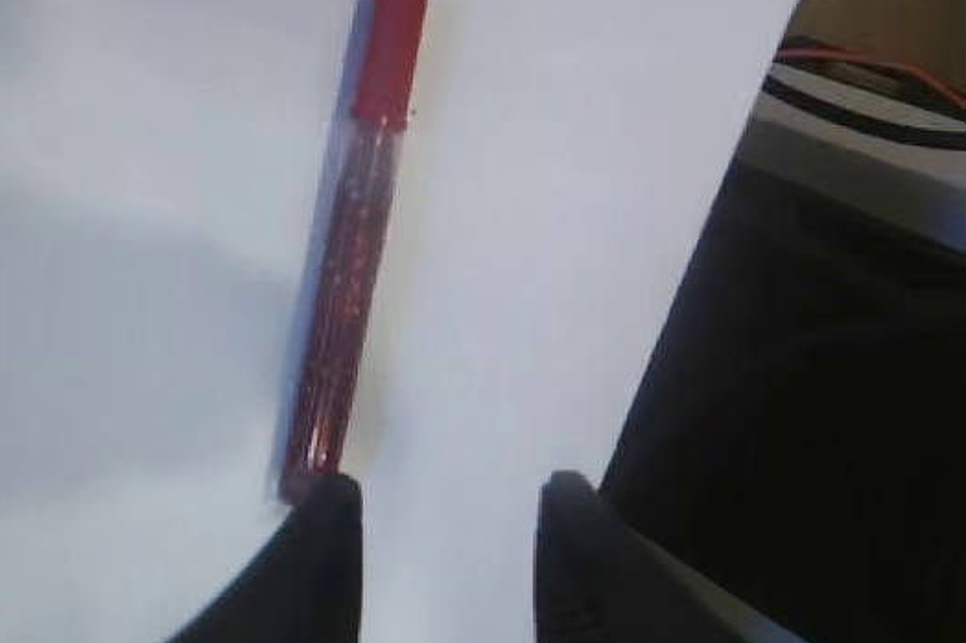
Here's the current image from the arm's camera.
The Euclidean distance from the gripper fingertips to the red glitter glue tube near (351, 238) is 9.8 centimetres.
